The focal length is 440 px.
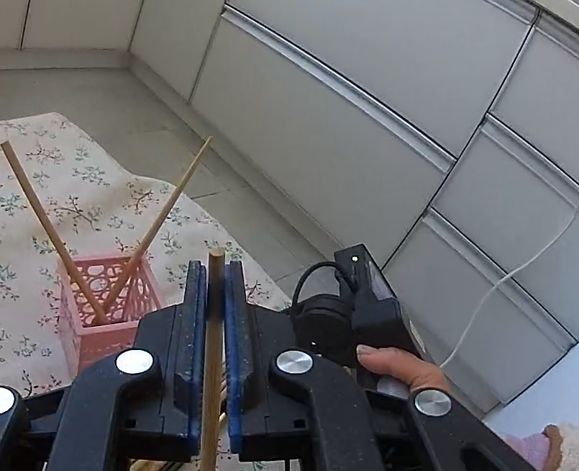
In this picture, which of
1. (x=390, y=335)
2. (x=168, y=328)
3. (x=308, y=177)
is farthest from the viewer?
(x=308, y=177)

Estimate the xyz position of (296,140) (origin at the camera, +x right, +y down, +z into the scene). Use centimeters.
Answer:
(1.9, -22.3, 104.1)

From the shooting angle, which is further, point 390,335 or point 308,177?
point 308,177

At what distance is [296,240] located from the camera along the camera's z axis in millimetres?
1130

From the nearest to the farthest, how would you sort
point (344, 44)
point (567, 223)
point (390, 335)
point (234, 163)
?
point (390, 335) < point (567, 223) < point (344, 44) < point (234, 163)

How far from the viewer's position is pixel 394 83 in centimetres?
84.7

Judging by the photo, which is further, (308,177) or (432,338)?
(308,177)

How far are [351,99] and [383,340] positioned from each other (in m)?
0.72

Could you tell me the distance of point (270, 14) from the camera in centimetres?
98.6

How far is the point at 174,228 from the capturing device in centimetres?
56.2

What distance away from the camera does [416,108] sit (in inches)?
32.71

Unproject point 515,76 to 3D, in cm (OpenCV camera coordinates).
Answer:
(41.9, -26.3, 69.1)

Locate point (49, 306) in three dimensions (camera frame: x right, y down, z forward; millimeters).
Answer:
(-234, 78, 394)

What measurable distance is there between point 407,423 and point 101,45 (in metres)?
1.52

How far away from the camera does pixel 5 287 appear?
379 millimetres

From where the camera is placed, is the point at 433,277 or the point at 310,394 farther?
the point at 433,277

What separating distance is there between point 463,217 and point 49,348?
0.74 meters

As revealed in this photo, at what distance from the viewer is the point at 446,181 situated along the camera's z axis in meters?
0.83

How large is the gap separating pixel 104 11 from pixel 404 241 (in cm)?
113.4

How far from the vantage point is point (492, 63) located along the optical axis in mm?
710

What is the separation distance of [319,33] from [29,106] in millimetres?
810

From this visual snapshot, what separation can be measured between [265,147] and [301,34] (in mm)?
300

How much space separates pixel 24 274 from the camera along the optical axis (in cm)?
40.3
